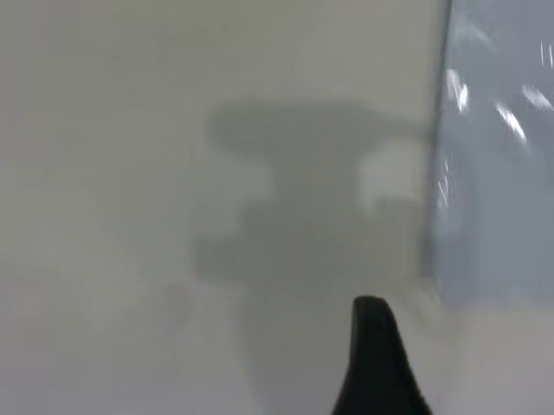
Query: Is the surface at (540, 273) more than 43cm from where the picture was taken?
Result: no
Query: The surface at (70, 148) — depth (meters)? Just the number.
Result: 0.325
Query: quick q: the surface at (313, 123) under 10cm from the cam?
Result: no
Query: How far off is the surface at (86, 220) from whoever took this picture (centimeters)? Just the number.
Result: 32.9
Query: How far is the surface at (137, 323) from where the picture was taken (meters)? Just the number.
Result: 0.335
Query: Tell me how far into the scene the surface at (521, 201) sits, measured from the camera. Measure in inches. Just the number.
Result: 12.3
